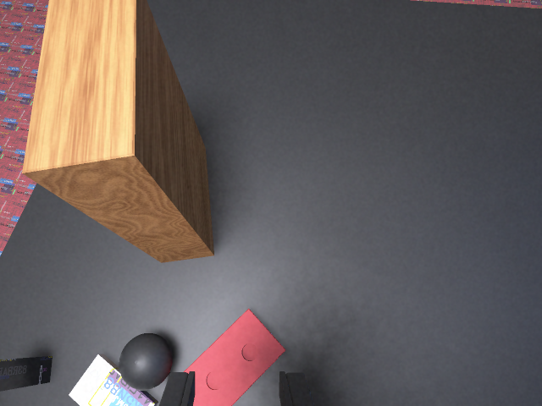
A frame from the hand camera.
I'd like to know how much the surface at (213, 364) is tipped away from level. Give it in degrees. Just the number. 0
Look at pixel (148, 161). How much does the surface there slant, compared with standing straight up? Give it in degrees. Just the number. 0
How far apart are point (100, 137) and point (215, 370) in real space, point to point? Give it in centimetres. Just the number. 21
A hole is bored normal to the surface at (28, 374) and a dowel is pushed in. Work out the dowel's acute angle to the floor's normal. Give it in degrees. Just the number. 90
